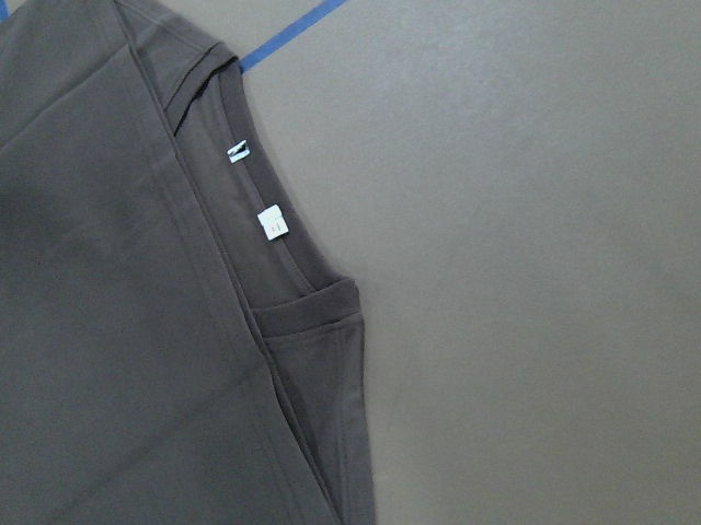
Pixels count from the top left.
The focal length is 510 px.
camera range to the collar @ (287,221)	28.6 centimeters
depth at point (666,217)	22.4 centimeters
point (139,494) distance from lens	28.0 centimeters
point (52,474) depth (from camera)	30.3 centimeters
